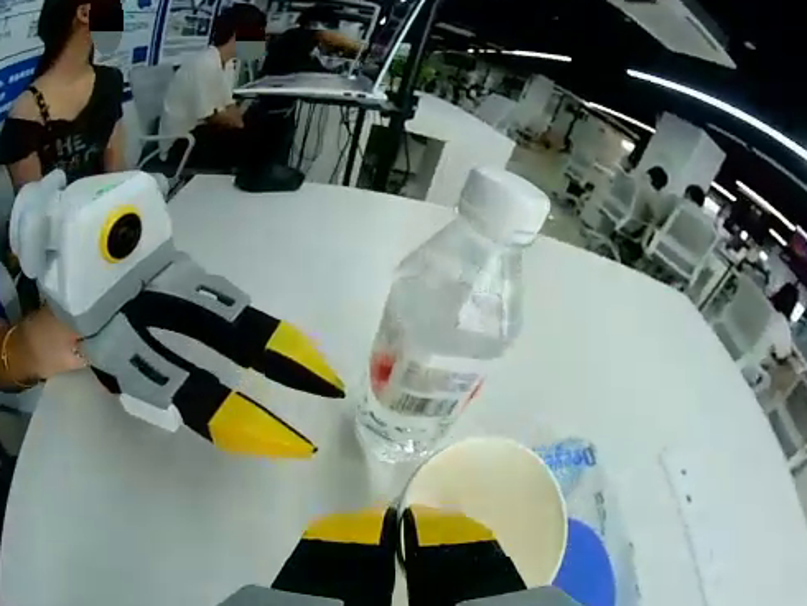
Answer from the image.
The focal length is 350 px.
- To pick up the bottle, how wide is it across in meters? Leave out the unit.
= 0.056
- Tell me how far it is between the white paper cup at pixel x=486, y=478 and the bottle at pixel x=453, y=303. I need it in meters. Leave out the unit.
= 0.074
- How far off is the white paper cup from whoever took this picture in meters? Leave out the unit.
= 0.138
